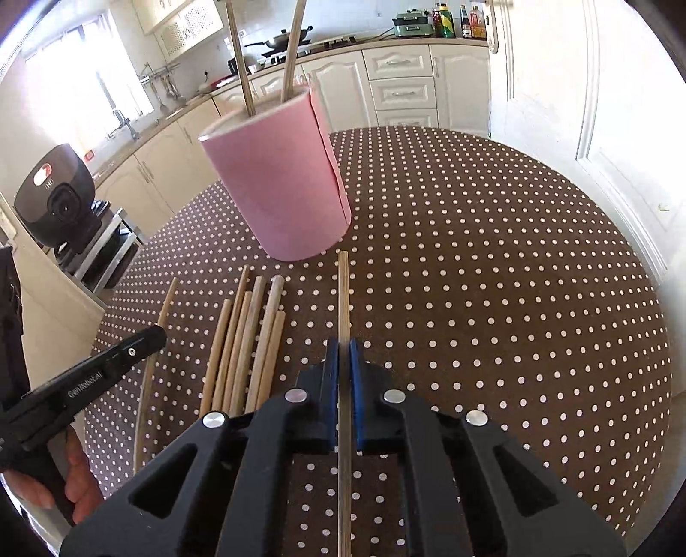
- In three-dimensional space, how far apart are the pink holder located at (279, 180) and the round table located at (493, 257)?
- 14.8 centimeters
- Tell me if the round table located at (493, 257) is nearer to the camera than 22 centimeters. Write 1 for yes and 0 for no.
- 1
- What's the camera depth reading for point (458, 242)?
- 17.5 centimeters
- Which is further off, the pink holder located at (279, 180) or point (165, 109)?
- point (165, 109)
- depth of point (203, 392)
- 14.4 centimeters
